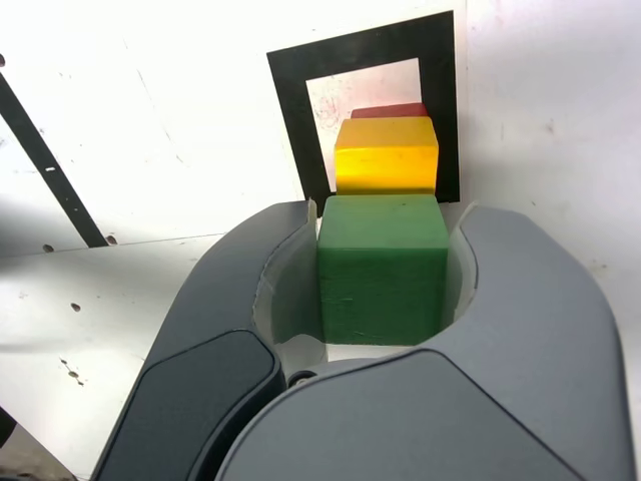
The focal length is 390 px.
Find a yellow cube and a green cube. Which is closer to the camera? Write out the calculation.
Yellow cube: at (384, 155), depth ≈ 15.4 cm
Green cube: at (382, 243), depth ≈ 11.7 cm
Depths: 11.7 < 15.4
Closer: green cube
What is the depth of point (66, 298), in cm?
35.7
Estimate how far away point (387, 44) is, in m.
0.201
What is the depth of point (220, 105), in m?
0.233
